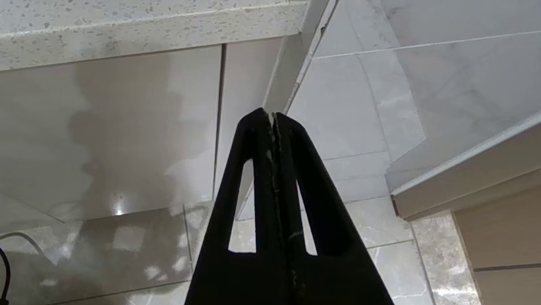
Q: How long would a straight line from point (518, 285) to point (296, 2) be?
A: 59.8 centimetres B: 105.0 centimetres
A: B
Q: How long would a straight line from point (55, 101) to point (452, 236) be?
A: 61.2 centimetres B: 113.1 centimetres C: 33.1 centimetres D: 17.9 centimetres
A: B
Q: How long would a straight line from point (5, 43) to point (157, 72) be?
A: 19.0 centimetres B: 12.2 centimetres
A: B
